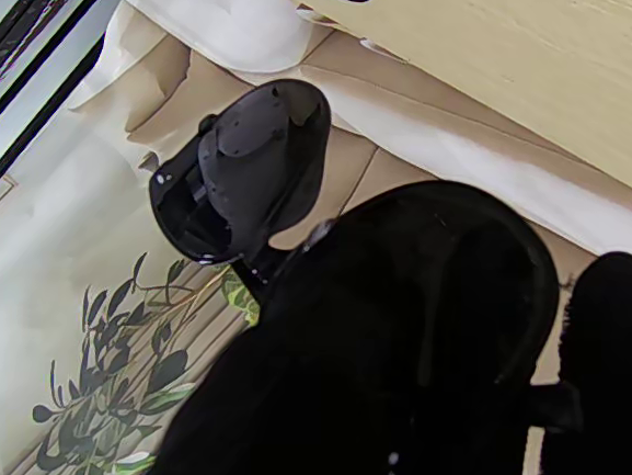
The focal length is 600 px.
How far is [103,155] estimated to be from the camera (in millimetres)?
933

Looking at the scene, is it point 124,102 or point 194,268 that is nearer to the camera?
point 194,268

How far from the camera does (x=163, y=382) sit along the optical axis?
66.5cm

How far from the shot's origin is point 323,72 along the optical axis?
0.827 metres

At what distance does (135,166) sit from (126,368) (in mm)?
303

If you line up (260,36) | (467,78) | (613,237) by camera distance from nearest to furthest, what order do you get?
(613,237), (467,78), (260,36)

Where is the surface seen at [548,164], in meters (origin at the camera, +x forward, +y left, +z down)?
(0.577, -0.233, -0.075)

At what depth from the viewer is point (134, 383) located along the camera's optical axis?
2.242ft

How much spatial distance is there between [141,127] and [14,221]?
0.238 meters

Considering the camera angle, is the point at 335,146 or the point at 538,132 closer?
the point at 538,132

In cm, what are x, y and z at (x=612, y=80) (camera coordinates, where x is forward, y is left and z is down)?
(40.6, -21.2, -11.4)

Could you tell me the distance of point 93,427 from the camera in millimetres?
680

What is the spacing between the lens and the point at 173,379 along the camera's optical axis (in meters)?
0.660

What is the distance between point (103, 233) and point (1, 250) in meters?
0.183

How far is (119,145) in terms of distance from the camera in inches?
37.49

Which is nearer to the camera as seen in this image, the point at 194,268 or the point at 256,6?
the point at 194,268

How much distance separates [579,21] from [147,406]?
546 millimetres

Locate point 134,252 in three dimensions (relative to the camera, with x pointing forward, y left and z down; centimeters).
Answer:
(79.2, 21.4, 2.1)

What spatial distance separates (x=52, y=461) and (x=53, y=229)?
1.094 ft

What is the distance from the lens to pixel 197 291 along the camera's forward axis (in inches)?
27.89

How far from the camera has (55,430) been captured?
70.6 centimetres

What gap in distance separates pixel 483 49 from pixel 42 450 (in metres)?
0.619

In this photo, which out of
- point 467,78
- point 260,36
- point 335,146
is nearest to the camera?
point 467,78
